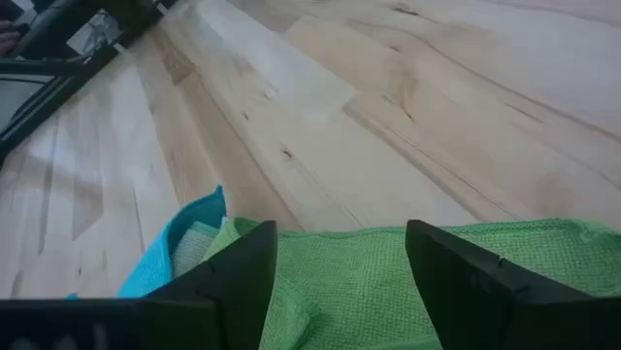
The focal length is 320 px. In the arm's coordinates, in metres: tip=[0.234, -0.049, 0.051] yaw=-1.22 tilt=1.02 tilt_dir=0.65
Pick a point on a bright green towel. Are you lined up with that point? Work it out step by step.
Bright green towel: pixel (345, 305)
Spot straight below the gripper: (387, 277)
Offset right in the picture ≈ -0.020 m
Offset up in the picture ≈ -0.013 m
Picture right, in the arm's axes = (cos(yaw), sin(yaw)) = (cos(-1.22), sin(-1.22)) = (0.344, -0.939)
Picture up, in the arm's axes = (-sin(yaw), cos(yaw)) = (0.939, 0.344)
Move = offset right * picture right + offset up * picture up = -0.020 * (0.344, -0.939) + (-0.013) * (0.939, 0.344) = (-0.019, 0.014) m
New position = tip + move = (0.234, -0.049) + (-0.019, 0.014) = (0.215, -0.035) m
Length of the move = sqrt((-0.019)^2 + 0.014^2) = 0.024 m
Lined up (within 0.02 m)? 0.024 >= 0.02, so no
